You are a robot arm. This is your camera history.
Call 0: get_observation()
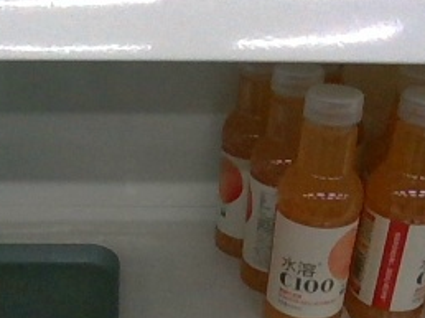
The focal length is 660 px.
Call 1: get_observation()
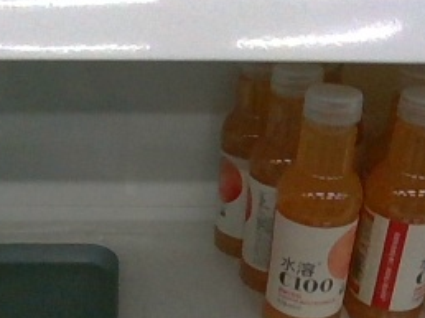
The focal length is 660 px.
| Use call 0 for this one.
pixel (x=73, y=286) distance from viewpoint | 57.1 cm |
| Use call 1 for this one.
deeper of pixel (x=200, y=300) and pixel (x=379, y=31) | pixel (x=200, y=300) |
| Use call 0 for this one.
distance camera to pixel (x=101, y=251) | 60.1 cm |
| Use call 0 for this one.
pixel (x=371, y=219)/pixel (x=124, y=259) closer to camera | pixel (x=371, y=219) |
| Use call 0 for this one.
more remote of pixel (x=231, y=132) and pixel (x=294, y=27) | pixel (x=231, y=132) |
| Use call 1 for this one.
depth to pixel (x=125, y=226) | 65.7 cm |
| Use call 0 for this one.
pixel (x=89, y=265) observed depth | 60.0 cm |
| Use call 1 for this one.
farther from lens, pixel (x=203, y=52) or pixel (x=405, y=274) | pixel (x=405, y=274) |
